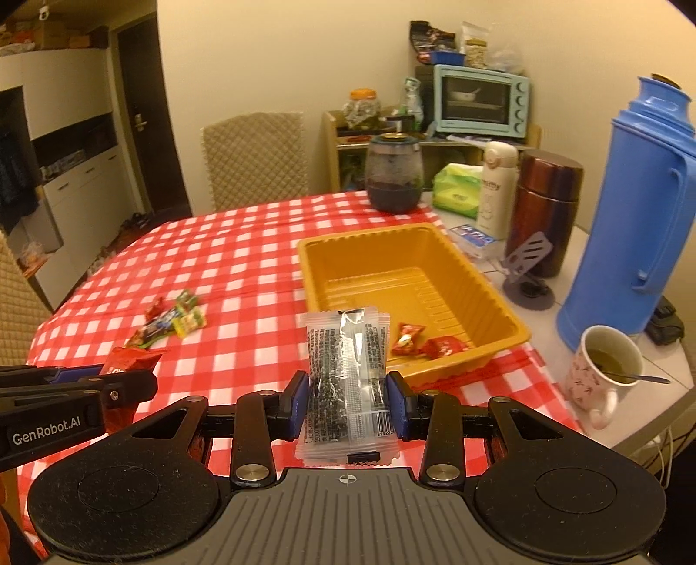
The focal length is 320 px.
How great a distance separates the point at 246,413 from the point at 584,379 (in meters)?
0.32

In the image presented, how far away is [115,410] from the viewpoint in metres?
0.12

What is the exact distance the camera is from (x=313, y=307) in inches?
13.63

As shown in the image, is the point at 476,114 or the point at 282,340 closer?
the point at 282,340

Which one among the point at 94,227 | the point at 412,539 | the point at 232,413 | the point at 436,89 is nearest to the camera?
the point at 412,539

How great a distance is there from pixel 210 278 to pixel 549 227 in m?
0.56

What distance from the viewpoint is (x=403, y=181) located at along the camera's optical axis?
62.5 centimetres

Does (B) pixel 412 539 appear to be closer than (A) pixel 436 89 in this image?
Yes

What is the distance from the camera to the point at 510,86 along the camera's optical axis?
101.1cm

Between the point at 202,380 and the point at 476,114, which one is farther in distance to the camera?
the point at 476,114

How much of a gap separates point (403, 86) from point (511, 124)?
51.9 centimetres

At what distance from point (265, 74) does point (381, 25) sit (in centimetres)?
57.5

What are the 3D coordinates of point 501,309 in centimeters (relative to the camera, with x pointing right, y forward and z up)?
(16.9, 32.8, -1.0)

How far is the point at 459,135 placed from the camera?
1.15 m

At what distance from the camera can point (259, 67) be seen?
3.726 feet

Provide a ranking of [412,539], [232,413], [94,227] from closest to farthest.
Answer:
[412,539] → [232,413] → [94,227]

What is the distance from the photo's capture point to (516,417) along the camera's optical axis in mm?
78

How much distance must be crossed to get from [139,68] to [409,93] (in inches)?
108.11

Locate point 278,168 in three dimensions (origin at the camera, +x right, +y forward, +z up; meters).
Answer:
(-0.280, 1.236, 0.538)

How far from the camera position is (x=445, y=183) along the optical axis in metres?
0.67

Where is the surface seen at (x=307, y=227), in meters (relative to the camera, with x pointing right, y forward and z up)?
(-0.078, 0.640, 0.146)

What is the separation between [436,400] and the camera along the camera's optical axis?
91 millimetres

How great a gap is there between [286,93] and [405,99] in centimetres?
54.8
